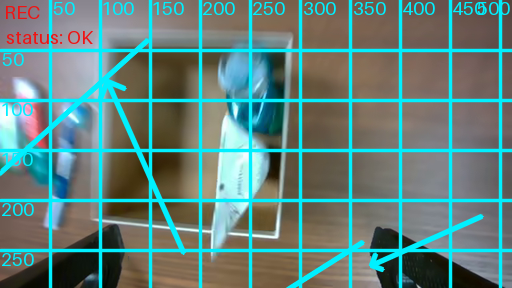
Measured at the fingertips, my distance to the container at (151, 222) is 19.0 centimeters.
